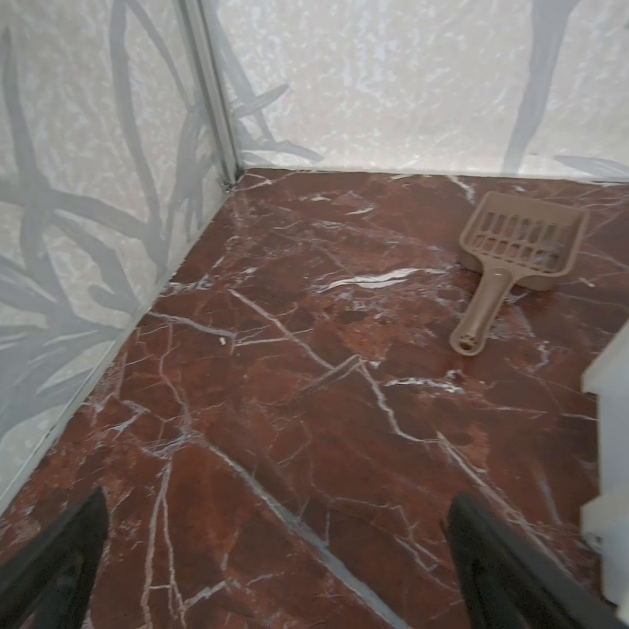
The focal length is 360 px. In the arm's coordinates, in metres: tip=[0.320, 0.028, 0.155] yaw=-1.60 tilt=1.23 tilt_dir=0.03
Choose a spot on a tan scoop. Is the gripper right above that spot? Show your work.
Tan scoop: at (520, 239)
Going straight down, the gripper lands at: (313, 600)
Error right in the image ≈ 0.229 m
Error up in the image ≈ 0.260 m
Image right, in the arm's axes = (cos(yaw), sin(yaw)) = (cos(-1.60), sin(-1.60)) = (-0.029, -1.000)
Image up, in the arm's axes = (-sin(yaw), cos(yaw)) = (1.000, -0.029)
Move = error right * image right + error up * image up = 0.229 * (-0.029, -1.000) + 0.260 * (1.000, -0.029) = (0.253, -0.237) m
Goal = tip + move = (0.320, 0.028) + (0.253, -0.237) = (0.573, -0.209) m
Length of the move = sqrt(0.253^2 + (-0.237)^2) = 0.347 m
Lined up (within 0.02 m)? 0.347 >= 0.02, so no
